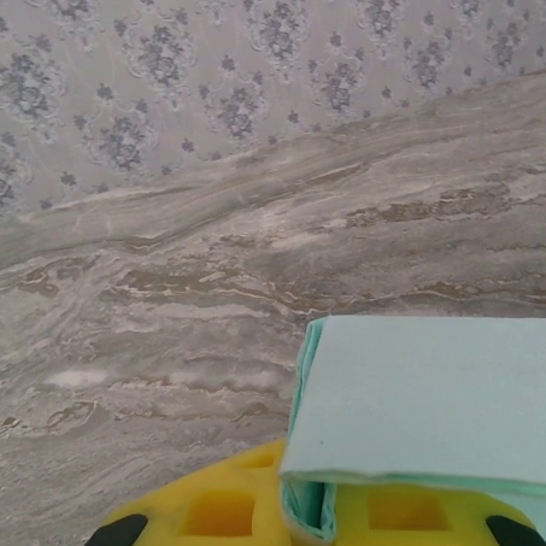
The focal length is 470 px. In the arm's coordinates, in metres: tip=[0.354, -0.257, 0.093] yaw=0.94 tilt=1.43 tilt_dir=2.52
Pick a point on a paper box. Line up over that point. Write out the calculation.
Paper box: pixel (483, 399)
Going straight down, the gripper lands at: (315, 467)
Gap right in the image ≈ 0.025 m
Gap up in the image ≈ -0.015 m, after correcting for the viewing angle (in raw pixels, the point is above the landing spot)
Image right, in the arm's axes = (cos(yaw), sin(yaw)) = (cos(0.94), sin(0.94)) = (0.590, 0.808)
Image up, in the arm's axes = (-sin(yaw), cos(yaw)) = (-0.808, 0.590)
Move = gap right * image right + gap up * image up = 0.025 * (0.590, 0.808) + (-0.015) * (-0.808, 0.590) = (0.027, 0.011) m
Goal = tip + move = (0.354, -0.257) + (0.027, 0.011) = (0.381, -0.246) m
Distance to move = sqrt(0.027^2 + 0.011^2) = 0.029 m
Already lined up (within 0.02 m)? 0.029 >= 0.02, so no
